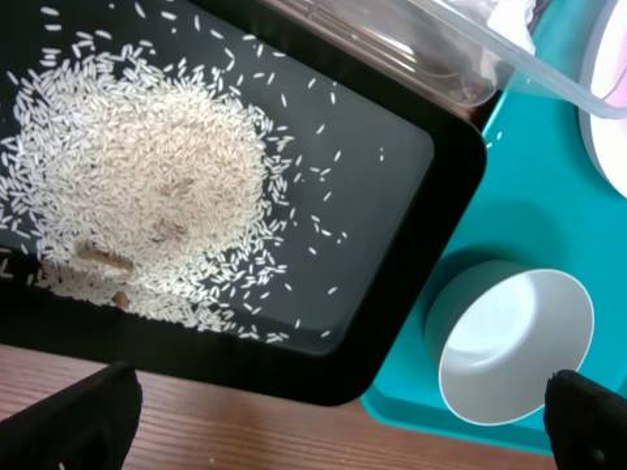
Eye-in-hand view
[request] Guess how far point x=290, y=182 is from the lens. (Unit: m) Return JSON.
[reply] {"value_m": 0.248}
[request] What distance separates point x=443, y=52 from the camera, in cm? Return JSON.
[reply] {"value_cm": 23.1}
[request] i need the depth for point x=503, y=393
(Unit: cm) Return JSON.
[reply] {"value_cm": 30.8}
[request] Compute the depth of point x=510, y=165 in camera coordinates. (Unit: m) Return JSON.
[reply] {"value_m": 0.279}
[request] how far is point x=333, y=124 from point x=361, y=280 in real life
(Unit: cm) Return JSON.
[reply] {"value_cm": 10.3}
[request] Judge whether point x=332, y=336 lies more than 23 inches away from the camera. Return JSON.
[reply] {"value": false}
